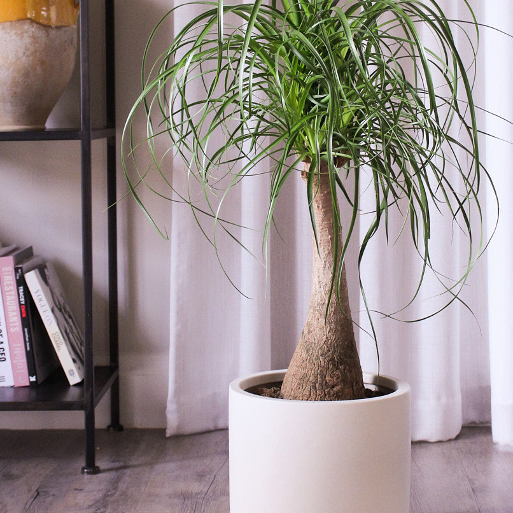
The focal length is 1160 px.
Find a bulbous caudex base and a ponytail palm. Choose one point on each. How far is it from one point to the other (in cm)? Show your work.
Bulbous caudex base: at (325, 319), depth: about 188.3 cm
Ponytail palm: at (322, 132), depth: about 179.1 cm
Gap in the image plane: about 29.4 cm
Depth gap = 188.3 - 179.1 = 9.2 cm
Straight-line distance = sqrt(gap in the image plane^2 + depth gap^2) = sqrt(29.4^2 + 9.2^2) = 30.8 cm
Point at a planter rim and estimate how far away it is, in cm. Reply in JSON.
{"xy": [353, 402], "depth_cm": 181.2}
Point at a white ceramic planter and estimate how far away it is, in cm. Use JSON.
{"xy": [319, 481], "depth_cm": 181.3}
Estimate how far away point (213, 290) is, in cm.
253.1
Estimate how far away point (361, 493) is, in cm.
182.8
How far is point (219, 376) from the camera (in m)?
2.559
